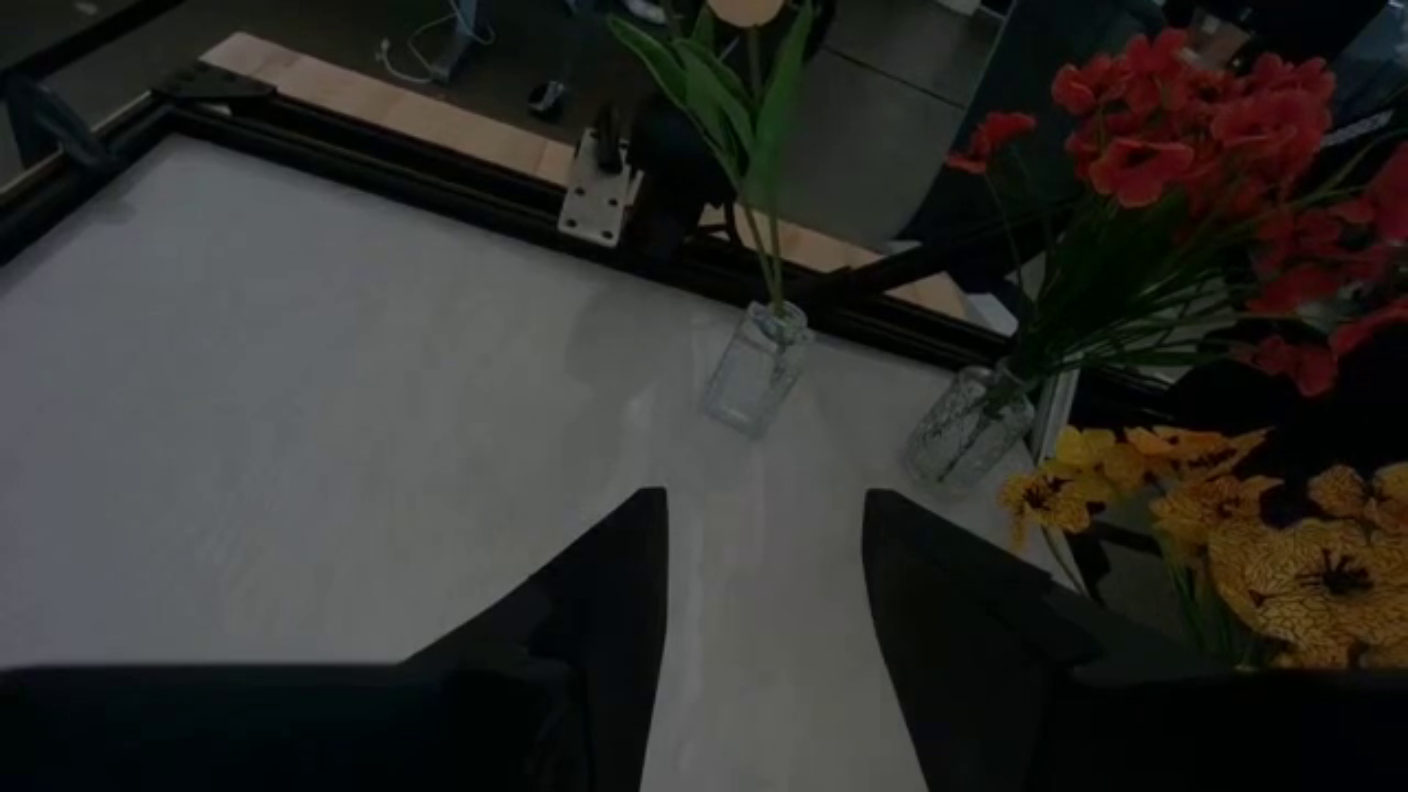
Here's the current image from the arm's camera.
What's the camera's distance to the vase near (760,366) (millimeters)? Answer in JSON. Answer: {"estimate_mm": 485}
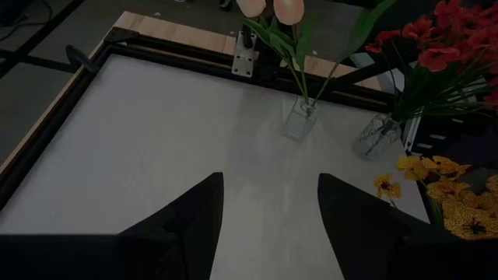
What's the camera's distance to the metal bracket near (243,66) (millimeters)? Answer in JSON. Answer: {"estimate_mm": 622}
